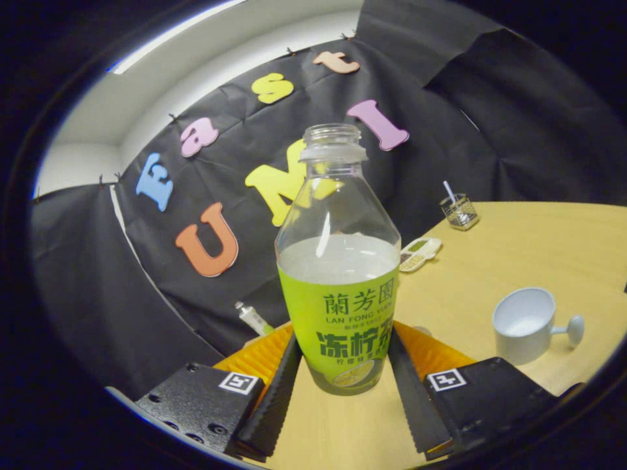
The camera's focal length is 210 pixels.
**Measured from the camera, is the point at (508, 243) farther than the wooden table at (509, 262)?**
Yes

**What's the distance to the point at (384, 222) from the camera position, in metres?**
0.095 m

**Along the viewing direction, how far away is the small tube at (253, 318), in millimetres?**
585 mm

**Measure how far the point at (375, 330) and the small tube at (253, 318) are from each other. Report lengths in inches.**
23.2 in

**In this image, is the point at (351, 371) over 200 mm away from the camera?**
No

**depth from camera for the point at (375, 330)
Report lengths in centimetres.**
9.4 cm

